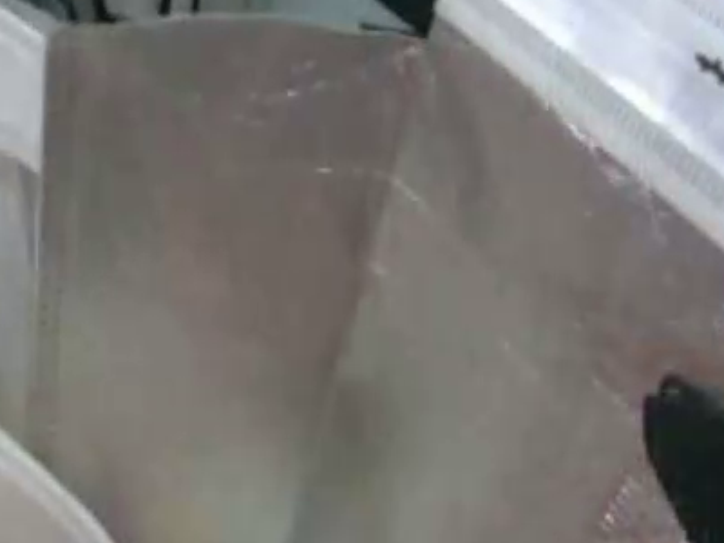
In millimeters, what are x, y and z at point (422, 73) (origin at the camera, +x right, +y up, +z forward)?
(16, 41, 259)

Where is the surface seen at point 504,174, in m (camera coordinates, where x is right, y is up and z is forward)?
(0.036, 0.018, 0.247)

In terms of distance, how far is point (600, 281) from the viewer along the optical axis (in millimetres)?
232

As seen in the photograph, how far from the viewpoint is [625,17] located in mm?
222

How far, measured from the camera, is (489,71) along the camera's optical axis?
24.2 cm

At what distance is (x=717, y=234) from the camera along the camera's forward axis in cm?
21.1

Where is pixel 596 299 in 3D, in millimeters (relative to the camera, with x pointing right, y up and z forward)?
(57, -6, 234)

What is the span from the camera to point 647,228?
0.221 metres

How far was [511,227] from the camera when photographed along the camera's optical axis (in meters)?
0.250

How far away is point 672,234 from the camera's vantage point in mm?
218

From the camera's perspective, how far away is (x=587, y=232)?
232 millimetres

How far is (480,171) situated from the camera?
0.251m
